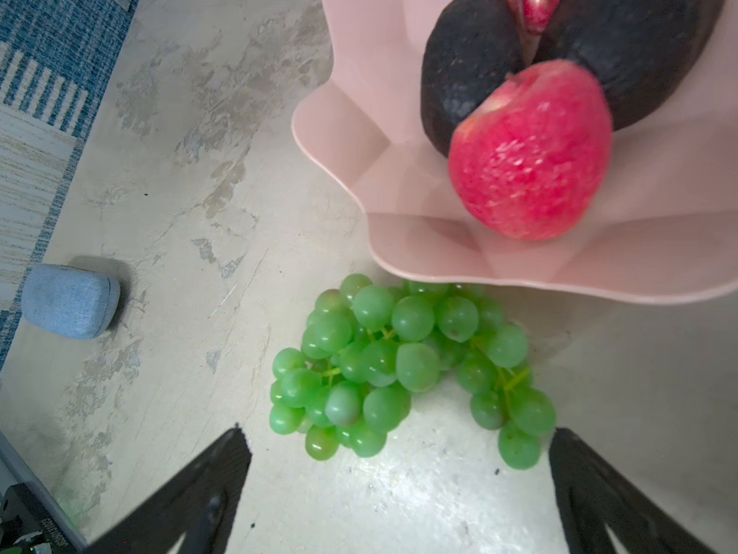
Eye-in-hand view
If a strip of tape covers one side edge of the picture far enough to hide the grapes near x=391, y=365 but not the blue-grey pouch, which edge is it on: left or right?
Answer:
right
With zero at the image's left edge, would a horizontal ruler reading at the grapes near x=391, y=365 exceed one at the blue-grey pouch?
Answer:
yes
A helper must lay a rope straight from the camera to one object. Which requires the longest rope, the blue-grey pouch or the grapes near x=391, y=365?
Answer:
the blue-grey pouch
